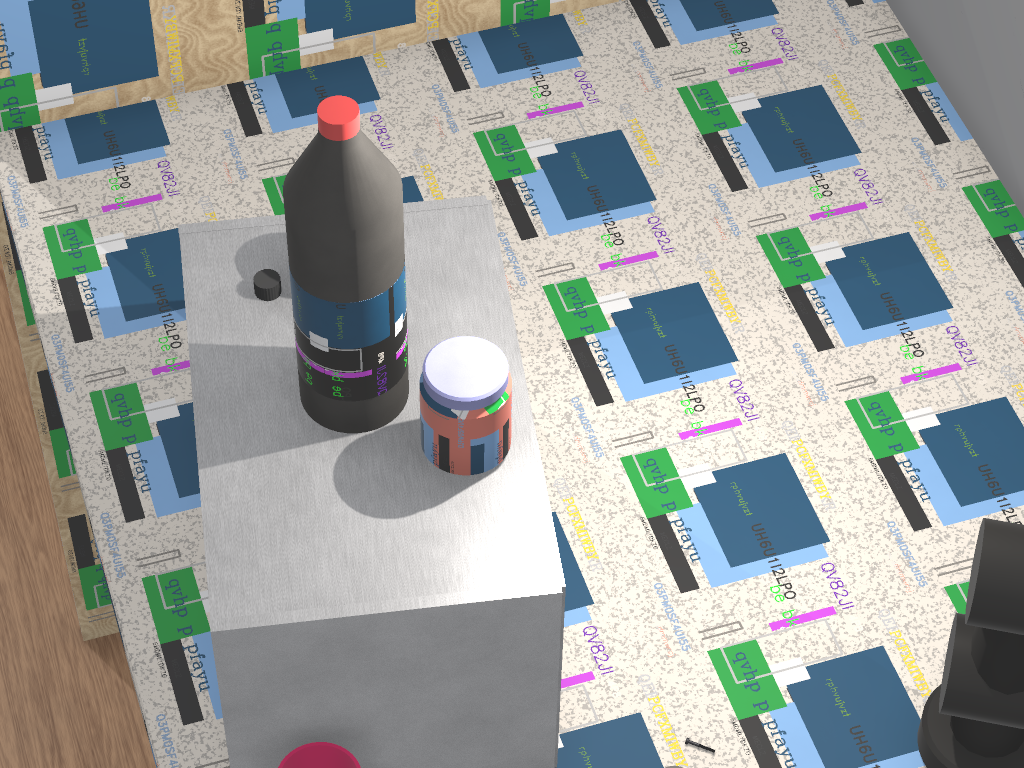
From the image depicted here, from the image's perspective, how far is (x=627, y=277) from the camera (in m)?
2.437

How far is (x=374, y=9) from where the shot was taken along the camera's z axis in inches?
102.23

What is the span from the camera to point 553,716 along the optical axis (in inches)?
78.93

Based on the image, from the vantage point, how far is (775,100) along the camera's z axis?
2602mm

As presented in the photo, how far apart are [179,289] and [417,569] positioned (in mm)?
635

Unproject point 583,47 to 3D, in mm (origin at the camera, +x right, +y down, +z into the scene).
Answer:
(77, -360, 2652)

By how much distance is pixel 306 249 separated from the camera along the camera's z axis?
1821 mm

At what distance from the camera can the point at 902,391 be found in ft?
7.699

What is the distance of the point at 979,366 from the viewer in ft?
7.769

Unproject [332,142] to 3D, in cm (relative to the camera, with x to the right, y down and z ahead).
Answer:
(-12.8, -17.2, 176.6)

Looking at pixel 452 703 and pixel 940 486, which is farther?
pixel 940 486

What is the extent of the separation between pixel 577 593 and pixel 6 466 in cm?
146.4

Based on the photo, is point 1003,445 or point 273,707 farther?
point 1003,445

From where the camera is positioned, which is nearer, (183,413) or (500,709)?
(500,709)

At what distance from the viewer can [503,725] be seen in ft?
6.576

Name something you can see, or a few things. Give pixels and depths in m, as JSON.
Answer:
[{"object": "cap", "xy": [267, 285], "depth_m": 2.052}]

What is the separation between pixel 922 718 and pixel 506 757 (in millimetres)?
351

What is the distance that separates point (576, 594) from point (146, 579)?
1.251 feet
